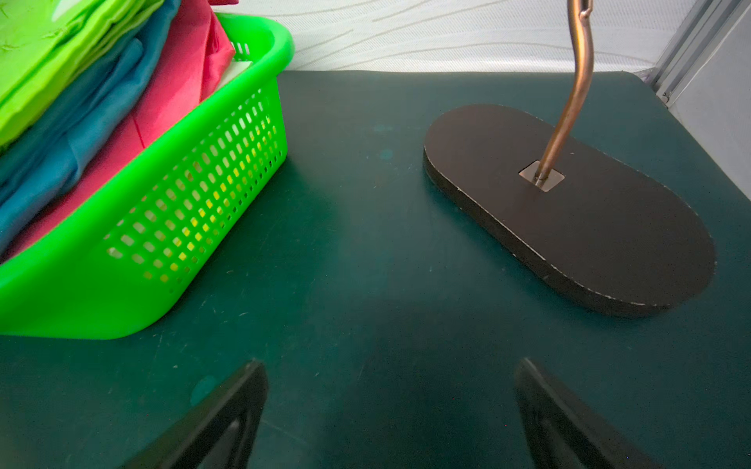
Prompt: How far are the fingers' ends from the basket at [183, 195]?
(A) 100 millimetres
(B) 63 millimetres
(C) 40 millimetres
(D) 159 millimetres
Response: (D)

